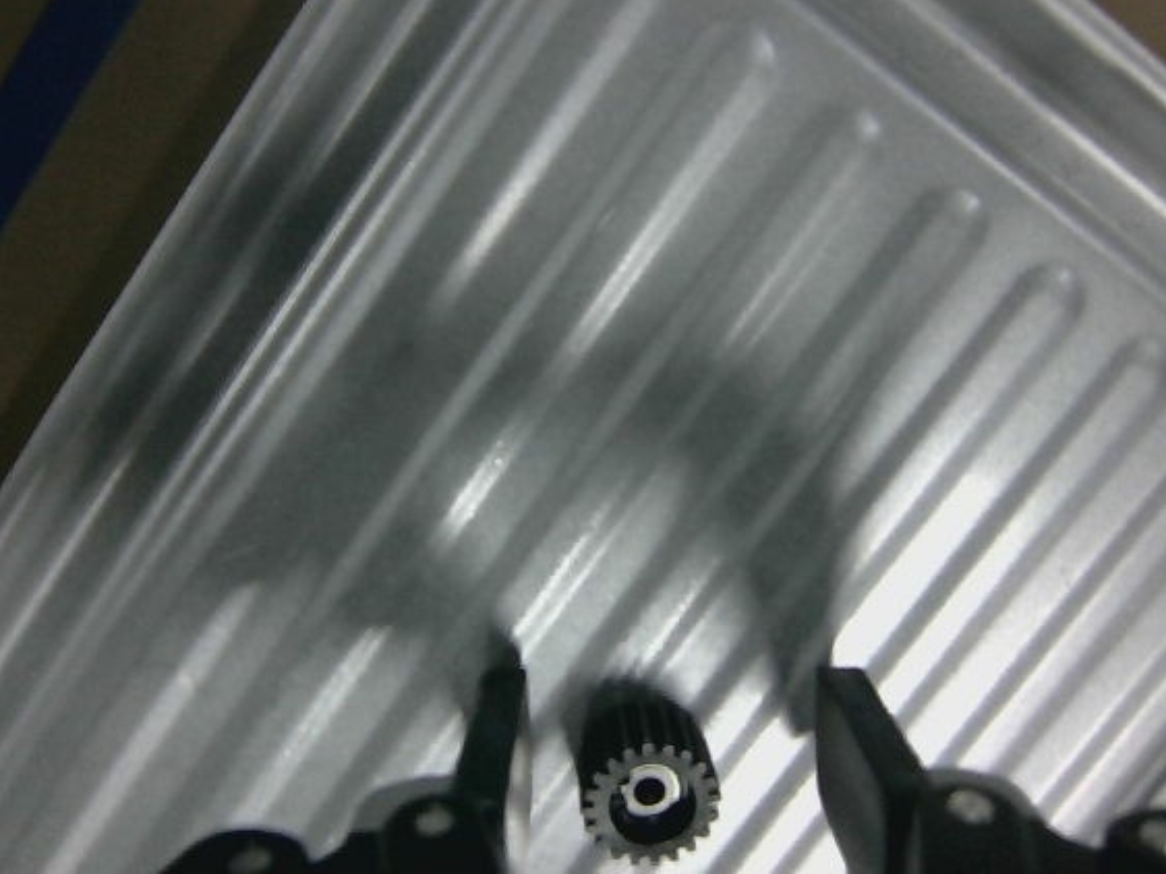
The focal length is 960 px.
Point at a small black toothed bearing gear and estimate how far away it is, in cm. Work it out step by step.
Pixel: (649, 781)
Edges: (581, 779), (711, 765)
Size in the image = sqrt((711 - 581)^2 + (779 - 765)^2) = 131 px
Real size ≈ 2.0 cm
Depth = focal length * real size / size in the image = 960 * 2.0 / 131 = 14.7 cm
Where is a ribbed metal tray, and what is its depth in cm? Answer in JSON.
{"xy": [686, 284], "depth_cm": 14.2}
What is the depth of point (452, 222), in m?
0.138
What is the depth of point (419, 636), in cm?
14.9
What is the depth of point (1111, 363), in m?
0.149
